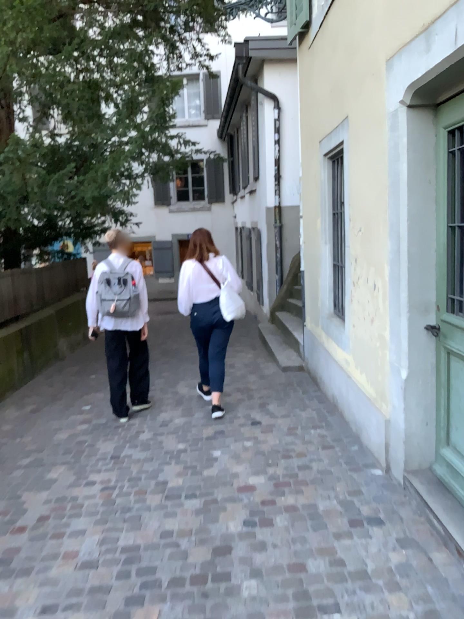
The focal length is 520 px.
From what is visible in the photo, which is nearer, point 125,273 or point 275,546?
point 275,546

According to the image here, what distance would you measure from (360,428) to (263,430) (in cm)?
80

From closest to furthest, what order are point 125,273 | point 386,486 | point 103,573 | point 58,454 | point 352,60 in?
1. point 103,573
2. point 386,486
3. point 352,60
4. point 58,454
5. point 125,273

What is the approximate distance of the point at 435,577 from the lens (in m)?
2.20

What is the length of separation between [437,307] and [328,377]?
2.18m

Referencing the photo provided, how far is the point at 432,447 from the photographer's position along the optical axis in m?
2.88

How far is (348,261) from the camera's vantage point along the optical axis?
3926mm

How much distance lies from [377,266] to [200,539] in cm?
186

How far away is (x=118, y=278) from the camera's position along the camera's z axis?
14.8 feet

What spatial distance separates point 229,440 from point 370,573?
1.85 metres

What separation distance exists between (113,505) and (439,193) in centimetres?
255

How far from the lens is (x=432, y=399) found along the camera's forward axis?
2834 millimetres

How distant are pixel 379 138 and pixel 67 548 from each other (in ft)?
9.04

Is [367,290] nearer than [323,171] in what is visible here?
Yes

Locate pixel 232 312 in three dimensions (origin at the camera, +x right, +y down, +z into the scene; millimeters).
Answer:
(9, 81, 4539)

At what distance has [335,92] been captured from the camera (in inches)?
153

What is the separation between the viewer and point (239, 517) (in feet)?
9.27

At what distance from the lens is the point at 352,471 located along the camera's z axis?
3.25 m

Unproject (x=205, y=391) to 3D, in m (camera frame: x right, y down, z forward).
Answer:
(-0.24, 0.84, 4.88)

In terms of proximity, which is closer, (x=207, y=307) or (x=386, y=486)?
(x=386, y=486)

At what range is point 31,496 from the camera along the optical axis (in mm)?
3363

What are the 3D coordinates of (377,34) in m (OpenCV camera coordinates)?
(0.80, -1.47, 2.83)

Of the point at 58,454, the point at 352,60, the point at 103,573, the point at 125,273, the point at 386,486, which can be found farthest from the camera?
the point at 125,273
